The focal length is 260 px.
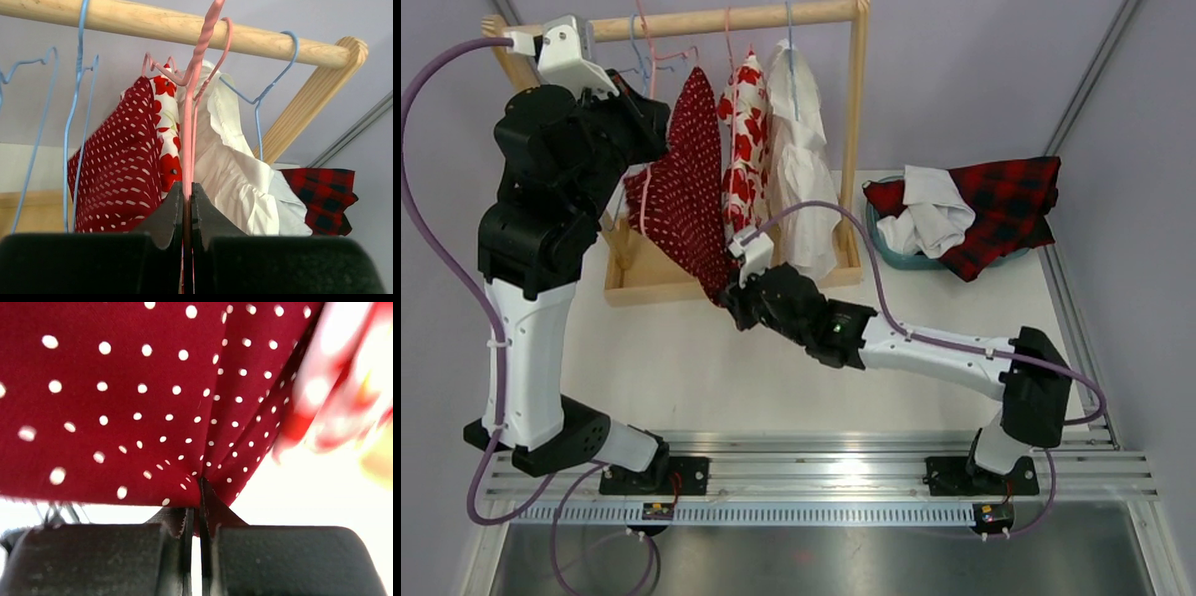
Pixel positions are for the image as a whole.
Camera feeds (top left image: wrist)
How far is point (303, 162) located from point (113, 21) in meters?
1.006

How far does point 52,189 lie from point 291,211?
26.33 inches

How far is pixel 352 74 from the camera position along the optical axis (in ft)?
1.151

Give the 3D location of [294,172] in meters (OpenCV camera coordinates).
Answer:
(0.321, 0.084, 0.851)

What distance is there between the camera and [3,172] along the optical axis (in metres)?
0.658

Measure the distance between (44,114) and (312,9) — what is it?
0.661 metres

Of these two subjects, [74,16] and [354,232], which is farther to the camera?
[354,232]

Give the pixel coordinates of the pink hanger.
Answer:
[187,124]

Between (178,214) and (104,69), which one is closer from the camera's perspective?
(178,214)

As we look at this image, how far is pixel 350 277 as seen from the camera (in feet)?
0.099

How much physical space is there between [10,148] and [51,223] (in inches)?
10.03

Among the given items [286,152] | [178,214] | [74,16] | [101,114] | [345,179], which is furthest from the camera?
[286,152]

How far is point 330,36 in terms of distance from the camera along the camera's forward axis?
2.013 ft

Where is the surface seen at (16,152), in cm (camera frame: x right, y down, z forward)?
(-49.4, 1.6, 70.2)

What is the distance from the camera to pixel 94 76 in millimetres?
583

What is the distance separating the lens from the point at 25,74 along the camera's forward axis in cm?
55.4

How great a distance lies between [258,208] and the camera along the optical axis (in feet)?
1.143

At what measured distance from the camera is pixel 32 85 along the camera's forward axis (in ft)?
1.899
